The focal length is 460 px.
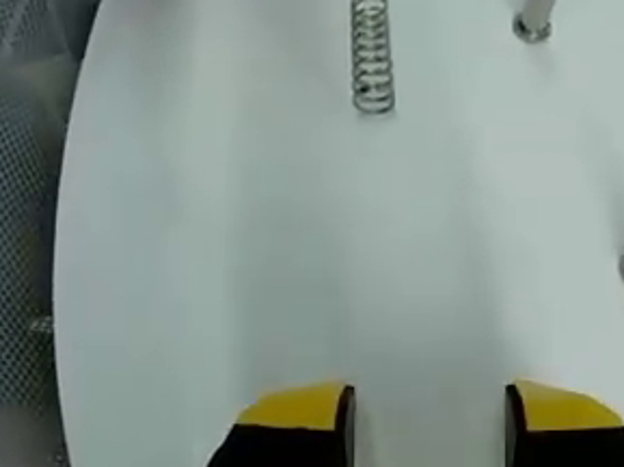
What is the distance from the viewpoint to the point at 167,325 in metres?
0.16

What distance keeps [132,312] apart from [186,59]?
0.366 ft

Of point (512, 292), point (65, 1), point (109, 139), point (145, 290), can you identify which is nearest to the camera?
point (512, 292)

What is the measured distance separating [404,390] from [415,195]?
6.6cm

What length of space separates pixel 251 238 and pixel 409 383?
73 millimetres

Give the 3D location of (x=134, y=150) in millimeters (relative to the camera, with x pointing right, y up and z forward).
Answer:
(-78, 33, 185)

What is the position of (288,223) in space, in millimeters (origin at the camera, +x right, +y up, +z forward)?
(-8, 3, 161)

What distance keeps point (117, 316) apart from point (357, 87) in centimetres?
12.9

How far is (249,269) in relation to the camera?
0.16m

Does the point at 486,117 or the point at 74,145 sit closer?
the point at 486,117

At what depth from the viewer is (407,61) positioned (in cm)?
16.9

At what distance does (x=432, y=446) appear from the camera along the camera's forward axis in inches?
5.14

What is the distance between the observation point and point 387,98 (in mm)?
164

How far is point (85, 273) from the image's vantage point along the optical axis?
0.17 meters

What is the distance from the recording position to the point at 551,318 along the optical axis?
13.2 cm

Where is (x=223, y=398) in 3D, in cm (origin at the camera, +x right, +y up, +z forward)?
(-3.3, -5.7, 14.9)

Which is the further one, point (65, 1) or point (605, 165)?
point (65, 1)

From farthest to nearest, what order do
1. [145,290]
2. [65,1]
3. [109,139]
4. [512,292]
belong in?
[65,1] → [109,139] → [145,290] → [512,292]

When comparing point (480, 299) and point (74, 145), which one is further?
point (74, 145)

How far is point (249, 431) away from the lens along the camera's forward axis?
93mm

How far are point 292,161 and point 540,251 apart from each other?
94mm

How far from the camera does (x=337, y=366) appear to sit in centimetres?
14.4

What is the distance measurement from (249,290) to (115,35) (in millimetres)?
157
